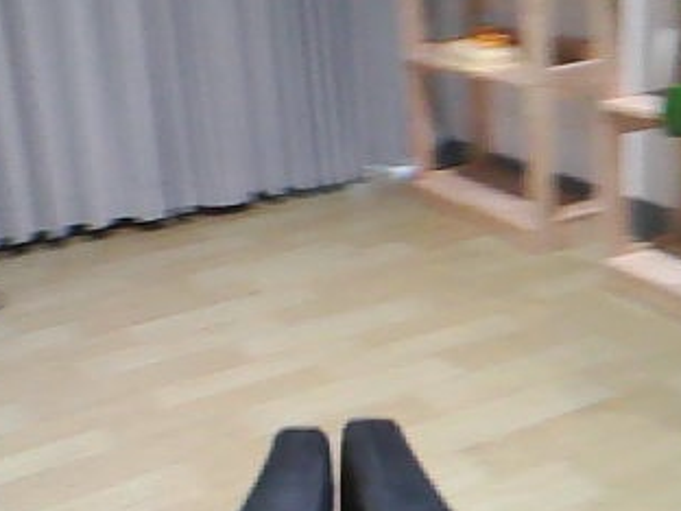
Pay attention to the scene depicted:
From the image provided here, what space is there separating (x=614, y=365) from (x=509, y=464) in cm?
45.8

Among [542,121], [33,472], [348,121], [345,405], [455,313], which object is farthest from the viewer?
[348,121]

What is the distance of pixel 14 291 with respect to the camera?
8.687ft

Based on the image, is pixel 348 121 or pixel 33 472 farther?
pixel 348 121

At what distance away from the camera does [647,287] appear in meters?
2.572

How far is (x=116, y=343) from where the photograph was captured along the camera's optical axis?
2295 millimetres

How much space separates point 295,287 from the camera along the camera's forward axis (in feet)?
9.321

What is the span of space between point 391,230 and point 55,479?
1.616 meters

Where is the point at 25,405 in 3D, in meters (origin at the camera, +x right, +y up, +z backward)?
(-0.596, -0.283, -2.062)

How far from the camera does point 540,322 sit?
254.3cm

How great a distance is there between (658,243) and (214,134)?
1.245 meters

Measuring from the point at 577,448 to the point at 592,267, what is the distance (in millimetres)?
919

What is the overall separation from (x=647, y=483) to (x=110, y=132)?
1.967 metres

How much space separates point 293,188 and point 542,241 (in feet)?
2.502

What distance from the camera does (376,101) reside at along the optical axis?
3668 millimetres

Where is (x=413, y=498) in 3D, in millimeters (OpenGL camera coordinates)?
(7, -22, -100)

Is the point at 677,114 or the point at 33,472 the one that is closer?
the point at 677,114

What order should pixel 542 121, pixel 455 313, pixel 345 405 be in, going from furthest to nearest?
pixel 542 121, pixel 455 313, pixel 345 405

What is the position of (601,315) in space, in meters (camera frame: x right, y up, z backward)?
(0.610, -0.140, -2.546)

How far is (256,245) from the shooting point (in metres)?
2.839

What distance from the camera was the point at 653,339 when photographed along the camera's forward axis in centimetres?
241.0

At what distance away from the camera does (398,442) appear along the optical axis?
110mm

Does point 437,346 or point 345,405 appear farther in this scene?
point 437,346
